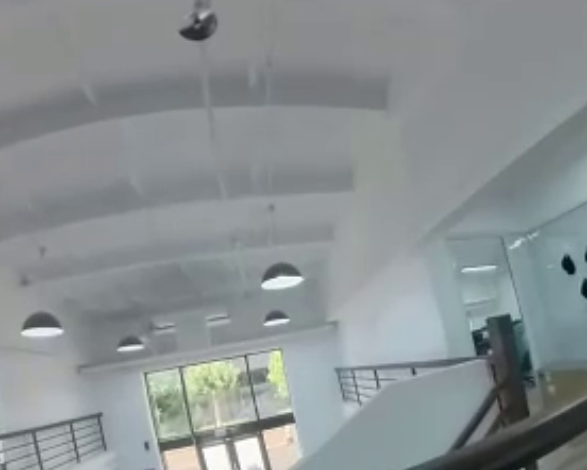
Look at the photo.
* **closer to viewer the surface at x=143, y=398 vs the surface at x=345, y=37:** surface at x=345, y=37
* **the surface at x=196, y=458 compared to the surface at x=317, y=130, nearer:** surface at x=317, y=130
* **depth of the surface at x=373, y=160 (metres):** 4.0
